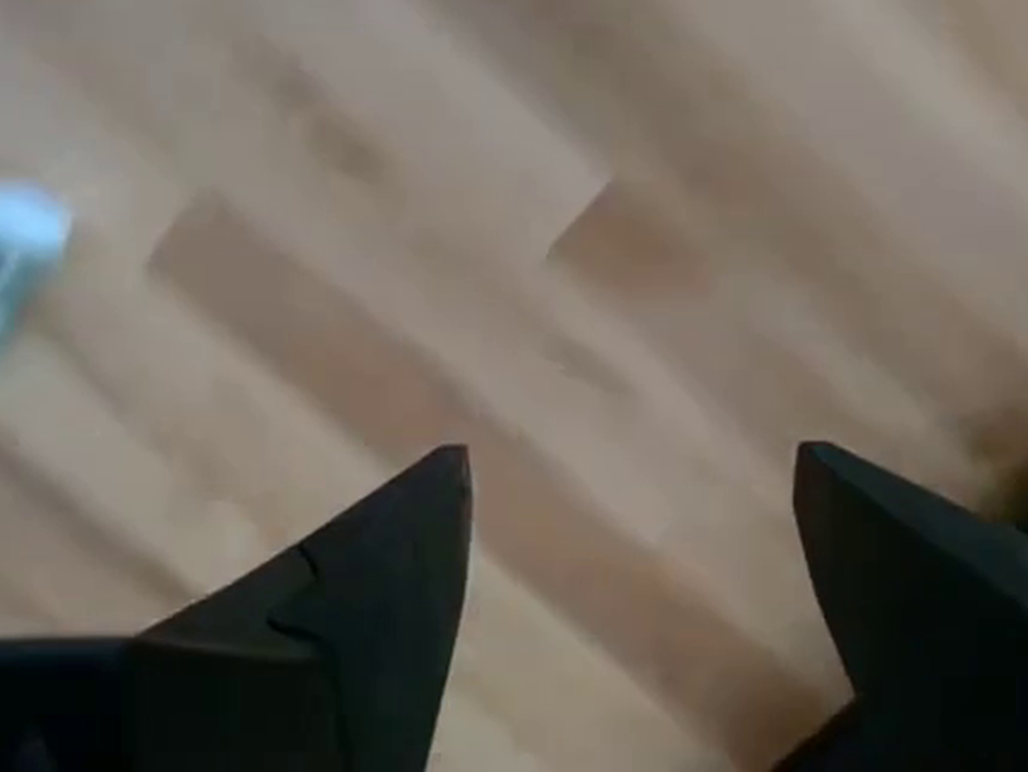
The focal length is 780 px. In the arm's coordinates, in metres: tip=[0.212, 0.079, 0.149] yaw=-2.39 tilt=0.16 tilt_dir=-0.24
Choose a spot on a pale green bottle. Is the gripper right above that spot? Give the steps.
Pale green bottle: pixel (20, 219)
Where the gripper would land: (644, 288)
Offset right in the image ≈ -0.214 m
Offset up in the image ≈ 0.023 m
Image right, in the arm's axes = (cos(yaw), sin(yaw)) = (cos(-2.39), sin(-2.39)) = (-0.731, -0.683)
Image up, in the arm's axes = (-sin(yaw), cos(yaw)) = (0.683, -0.731)
Move = offset right · image right + offset up · image up = -0.214 · (-0.731, -0.683) + 0.023 · (0.683, -0.731) = (0.172, 0.129) m
Goal = tip + move = (0.212, 0.079) + (0.172, 0.129) = (0.384, 0.208) m
Length of the move = √(0.172² + 0.129²) = 0.215 m
Lined up (within 0.02 m)? 0.215 ≥ 0.02, so no
